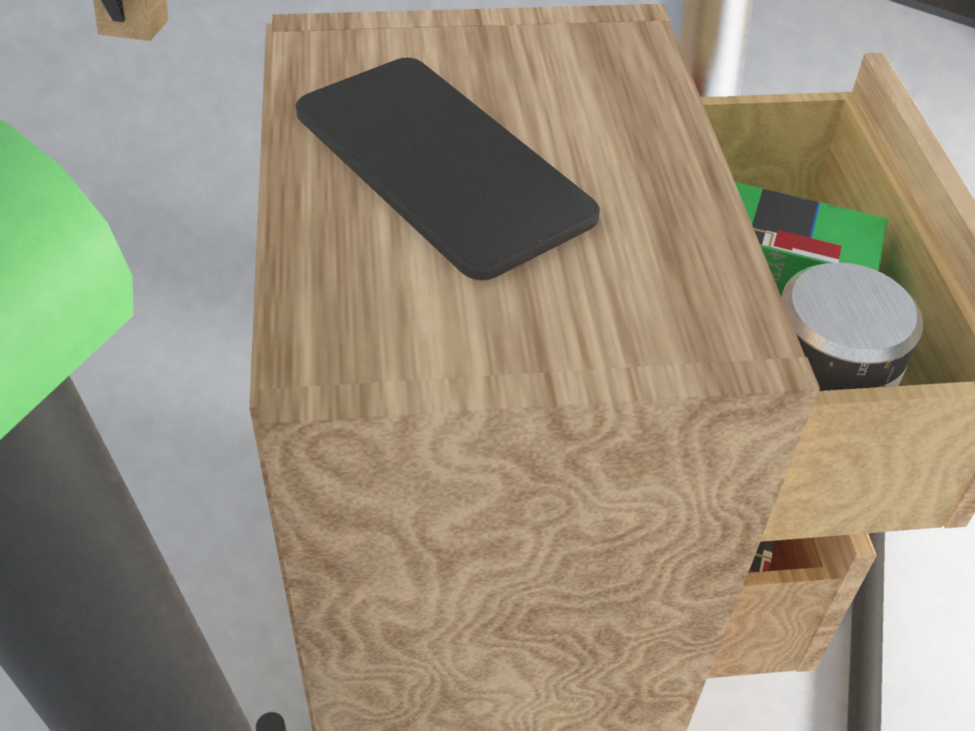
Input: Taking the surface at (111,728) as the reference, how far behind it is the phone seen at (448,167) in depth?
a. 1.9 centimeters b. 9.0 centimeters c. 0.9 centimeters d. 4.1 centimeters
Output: b
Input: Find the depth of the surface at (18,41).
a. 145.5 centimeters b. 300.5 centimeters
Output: a
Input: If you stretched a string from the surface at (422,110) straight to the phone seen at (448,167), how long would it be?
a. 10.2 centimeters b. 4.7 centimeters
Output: b
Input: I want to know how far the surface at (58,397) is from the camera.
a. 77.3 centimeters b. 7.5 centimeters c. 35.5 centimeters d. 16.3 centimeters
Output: c
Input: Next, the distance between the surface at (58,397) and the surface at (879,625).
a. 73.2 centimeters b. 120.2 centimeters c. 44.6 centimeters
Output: a
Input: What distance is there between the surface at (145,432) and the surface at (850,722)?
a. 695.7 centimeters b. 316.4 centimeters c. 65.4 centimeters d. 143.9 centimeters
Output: c
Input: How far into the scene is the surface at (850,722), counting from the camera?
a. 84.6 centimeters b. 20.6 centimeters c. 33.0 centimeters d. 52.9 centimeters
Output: a
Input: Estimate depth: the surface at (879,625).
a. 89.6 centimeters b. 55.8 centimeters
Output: a
